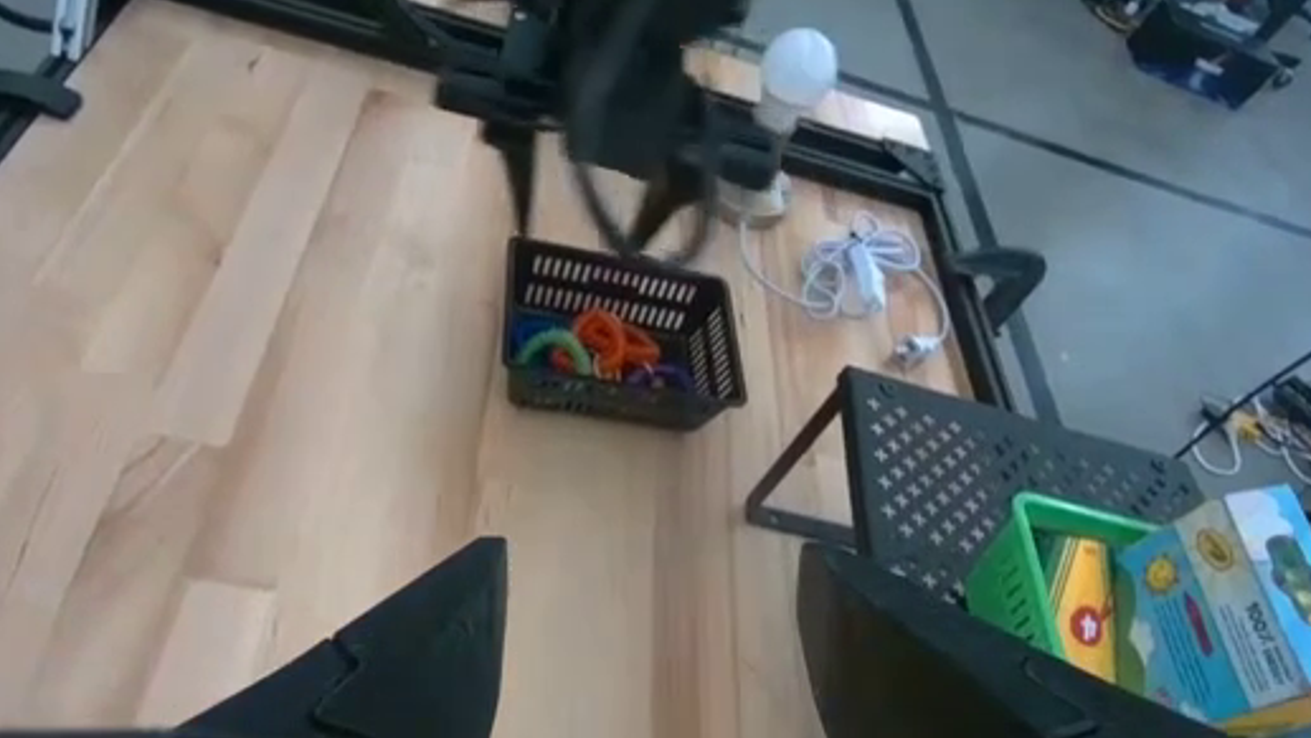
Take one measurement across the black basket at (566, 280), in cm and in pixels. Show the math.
Real span ~ 15.8 cm
Edge pixels: (506, 319), (740, 354)
Span in the image = sqrt((740 - 506)**2 + (354 - 319)**2) = 237 px
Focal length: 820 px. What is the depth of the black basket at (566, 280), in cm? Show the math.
Depth = focal length * real span / span in the image = 820 * 15.8 / 237 = 54.7 cm
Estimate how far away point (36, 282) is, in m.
0.48
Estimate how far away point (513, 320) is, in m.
0.53
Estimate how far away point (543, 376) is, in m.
0.50
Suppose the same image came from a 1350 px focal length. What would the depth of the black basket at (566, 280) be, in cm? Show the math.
Depth = focal length * real span / span in the image = 1350 * 15.8 / 237 = 90.0 cm
